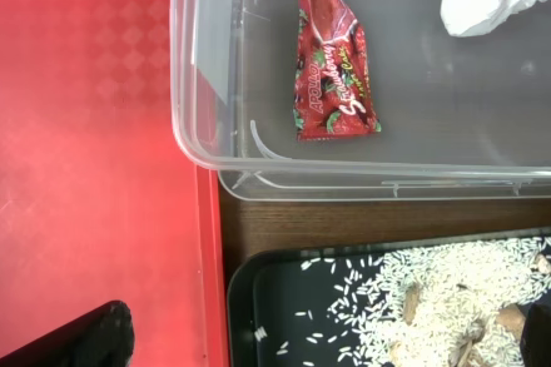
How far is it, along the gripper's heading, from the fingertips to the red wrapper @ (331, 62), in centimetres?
20.2 centimetres

